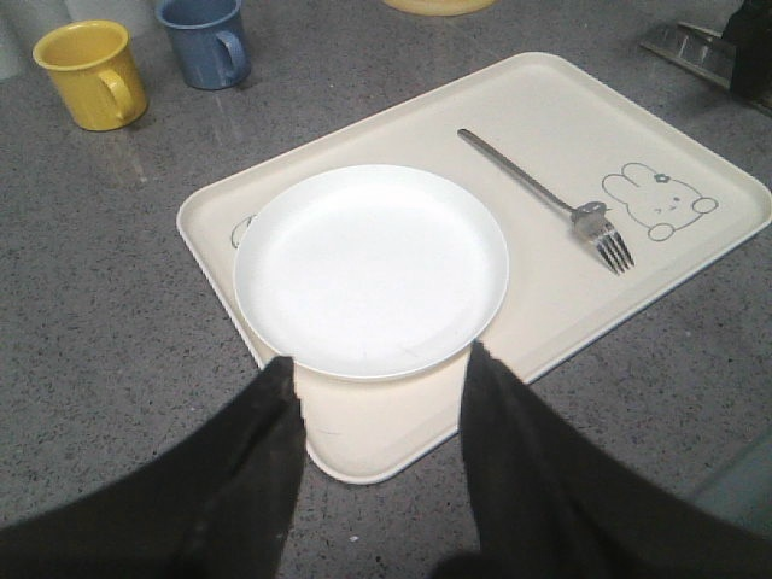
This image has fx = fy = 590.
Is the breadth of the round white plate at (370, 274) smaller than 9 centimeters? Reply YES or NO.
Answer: NO
